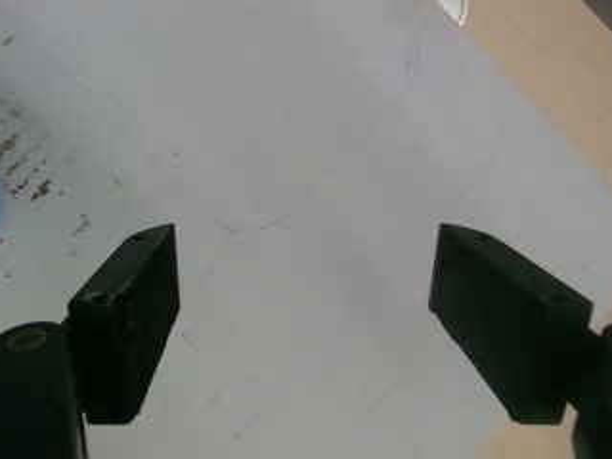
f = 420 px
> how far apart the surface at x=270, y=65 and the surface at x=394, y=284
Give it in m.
My estimate is 0.157 meters.
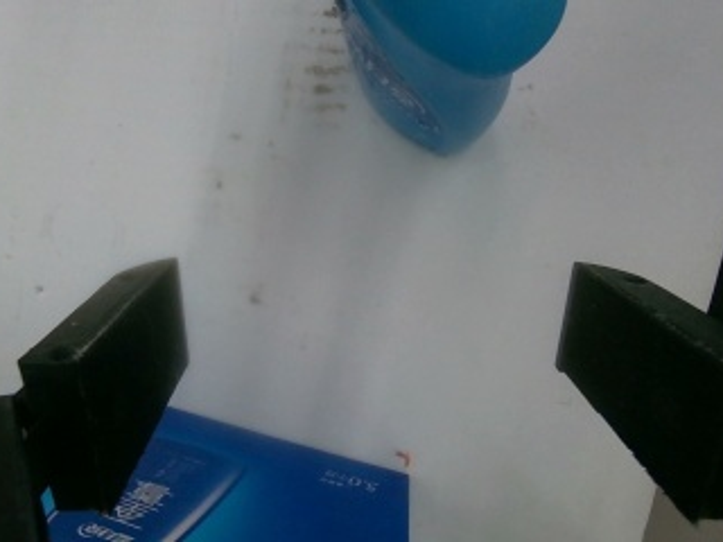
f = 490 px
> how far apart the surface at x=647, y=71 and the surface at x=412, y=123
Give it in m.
My estimate is 0.139 meters.
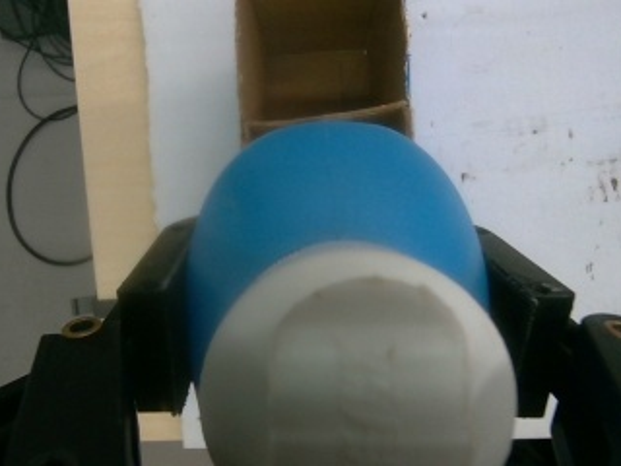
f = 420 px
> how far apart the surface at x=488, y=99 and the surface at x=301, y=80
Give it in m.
My estimate is 0.175 meters.
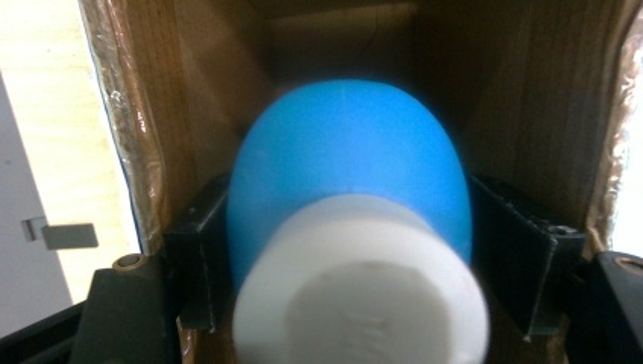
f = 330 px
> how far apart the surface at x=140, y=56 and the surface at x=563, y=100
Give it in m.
My estimate is 0.096 meters.
